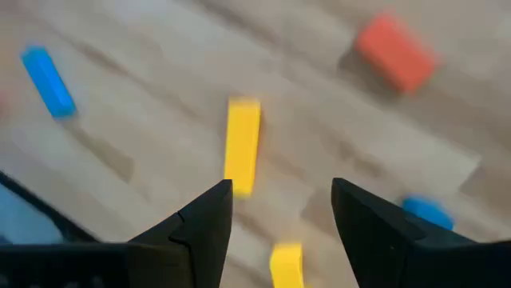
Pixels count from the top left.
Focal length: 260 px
[request] Which side of the yellow bar at (242,146), right or left from the camera's view, is farther from the blue bar at (49,80) for a hand to reach in?
[reply] Right
[request] Is a leftward move in the image the correct choice for getting from the red block at (397,50) to the blue bar at (49,80)?
[reply] Yes
[request] Which way does the red block at (397,50) slide in the picture if it's pulled toward the yellow bar at (242,146), left or right?
[reply] Left
[request] Which is safer from a crop that removes the bottom part of the photo, the red block at (397,50) or the yellow bar at (242,146)?
[reply] The red block
